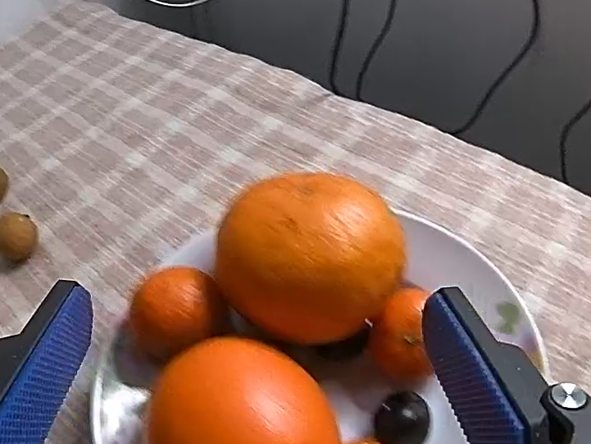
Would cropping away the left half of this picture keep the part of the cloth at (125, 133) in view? No.
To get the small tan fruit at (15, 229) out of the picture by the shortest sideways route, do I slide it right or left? Left.
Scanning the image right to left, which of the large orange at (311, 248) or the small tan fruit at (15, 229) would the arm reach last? The small tan fruit.
